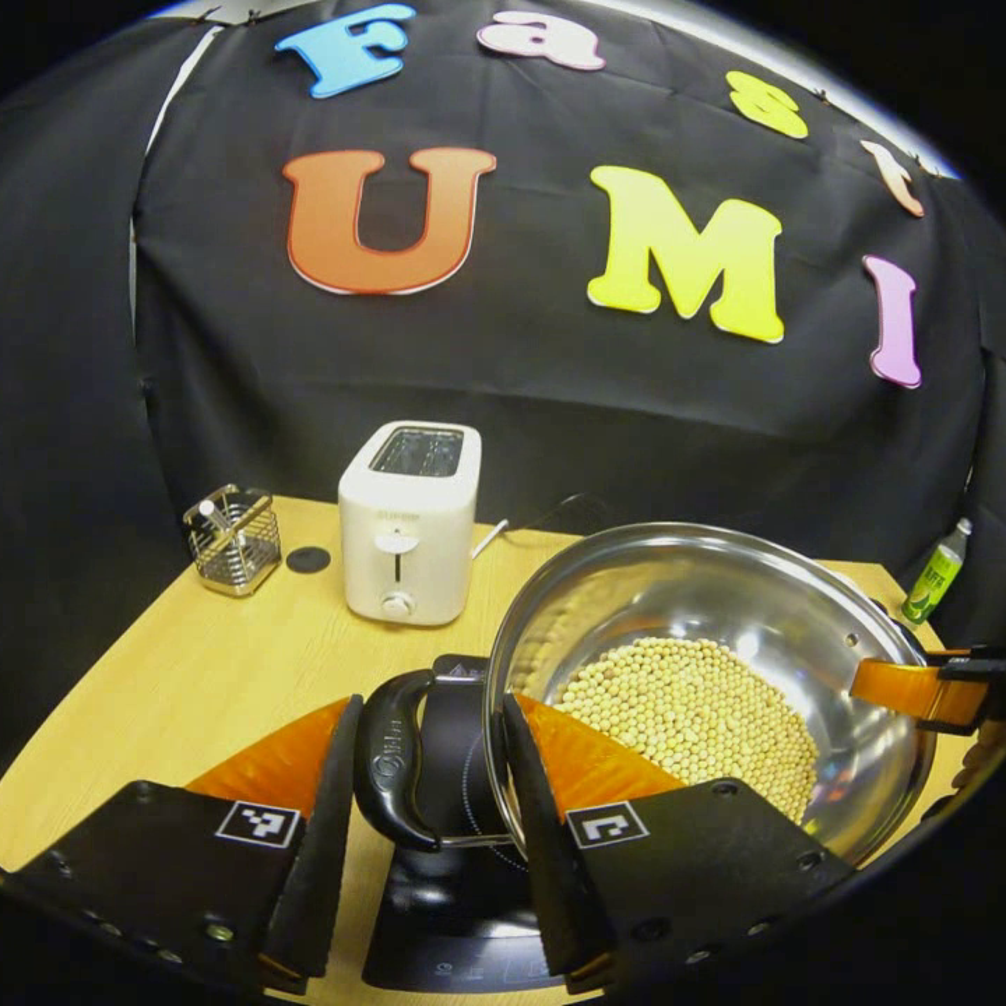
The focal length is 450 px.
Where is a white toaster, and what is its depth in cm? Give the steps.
Position in the image: (410, 484)
Edges: (341, 515), (472, 527)
Apparent size = sqrt((472 - 341)^2 + (527 - 515)^2) = 132 px
Actual size: about 11.4 cm
Depth = focal length * actual size / apparent size = 450 * 11.4 / 132 = 38.9 cm
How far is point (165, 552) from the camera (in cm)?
73.2
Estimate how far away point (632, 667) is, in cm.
23.0
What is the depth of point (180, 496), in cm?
76.1
